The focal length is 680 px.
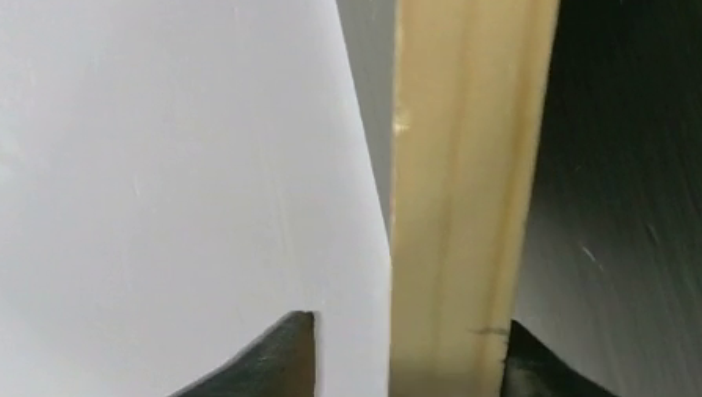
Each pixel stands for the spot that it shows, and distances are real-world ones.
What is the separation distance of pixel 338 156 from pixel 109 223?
8.67 inches

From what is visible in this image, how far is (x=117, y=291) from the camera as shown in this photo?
0.613 meters

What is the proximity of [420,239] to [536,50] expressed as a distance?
0.109 ft

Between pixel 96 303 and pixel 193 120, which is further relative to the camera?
pixel 193 120

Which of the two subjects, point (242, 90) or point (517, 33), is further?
point (242, 90)

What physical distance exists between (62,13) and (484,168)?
0.671 meters

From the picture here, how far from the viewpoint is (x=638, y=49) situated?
255mm

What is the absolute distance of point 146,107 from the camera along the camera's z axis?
665mm

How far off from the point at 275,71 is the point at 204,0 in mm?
100

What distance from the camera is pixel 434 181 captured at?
0.101m

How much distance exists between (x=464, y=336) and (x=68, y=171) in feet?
1.938

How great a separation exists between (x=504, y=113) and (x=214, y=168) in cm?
58.3

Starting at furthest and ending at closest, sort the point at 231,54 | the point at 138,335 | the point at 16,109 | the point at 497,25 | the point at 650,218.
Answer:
the point at 231,54 > the point at 16,109 > the point at 138,335 > the point at 650,218 > the point at 497,25

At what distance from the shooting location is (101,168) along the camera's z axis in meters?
0.642

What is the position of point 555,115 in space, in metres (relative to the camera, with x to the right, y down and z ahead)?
(0.098, -0.040, 0.320)

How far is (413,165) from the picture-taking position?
3.94 inches

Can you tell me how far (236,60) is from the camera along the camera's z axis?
0.694 m

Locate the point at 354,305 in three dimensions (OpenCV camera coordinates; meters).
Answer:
(0.004, 0.101, 0.641)

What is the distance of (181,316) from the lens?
0.615m

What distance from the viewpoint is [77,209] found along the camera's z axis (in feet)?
2.062

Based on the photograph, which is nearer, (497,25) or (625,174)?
(497,25)

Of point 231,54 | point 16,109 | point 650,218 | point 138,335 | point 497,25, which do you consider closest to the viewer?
point 497,25

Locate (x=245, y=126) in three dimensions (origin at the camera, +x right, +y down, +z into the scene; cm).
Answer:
(-10.0, -6.9, 67.6)
